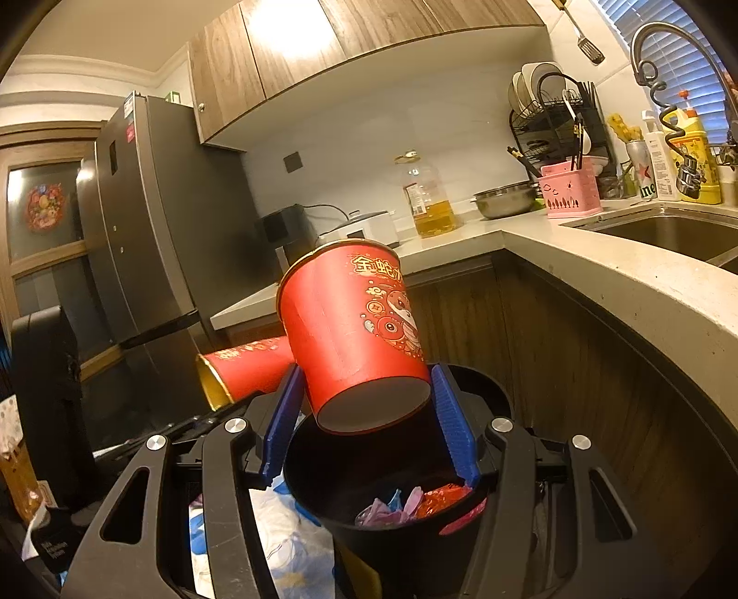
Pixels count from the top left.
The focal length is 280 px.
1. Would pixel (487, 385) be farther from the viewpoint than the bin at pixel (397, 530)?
Yes
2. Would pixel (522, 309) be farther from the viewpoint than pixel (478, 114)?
No
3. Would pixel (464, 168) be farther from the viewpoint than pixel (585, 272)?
Yes
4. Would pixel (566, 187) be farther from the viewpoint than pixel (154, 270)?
No
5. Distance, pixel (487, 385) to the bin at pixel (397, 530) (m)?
0.175 m
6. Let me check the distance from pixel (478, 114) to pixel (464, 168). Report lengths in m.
0.289 m
